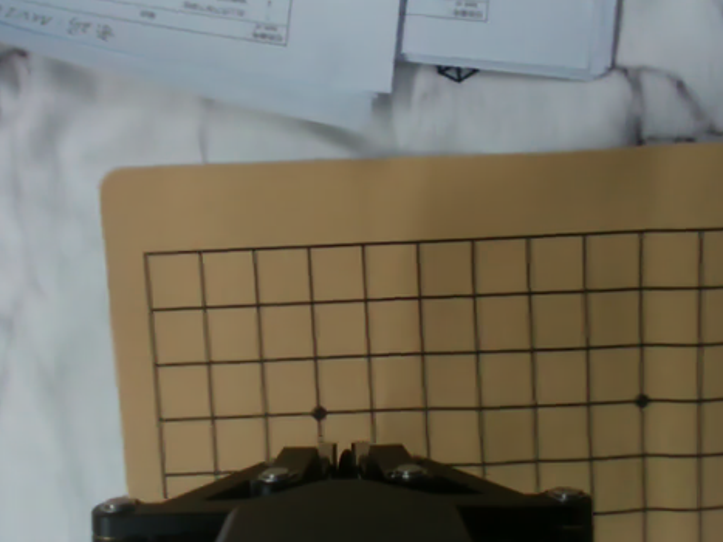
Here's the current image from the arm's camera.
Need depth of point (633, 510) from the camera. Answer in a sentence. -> The depth is 29.9 centimeters.
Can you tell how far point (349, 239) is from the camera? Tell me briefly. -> 28.6 centimeters or so.
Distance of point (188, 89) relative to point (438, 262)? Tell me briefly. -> approx 11.9 centimeters
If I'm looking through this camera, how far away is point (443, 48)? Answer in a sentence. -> It's about 27.2 centimeters away.
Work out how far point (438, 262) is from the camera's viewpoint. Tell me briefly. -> Looks like 28.7 centimeters.
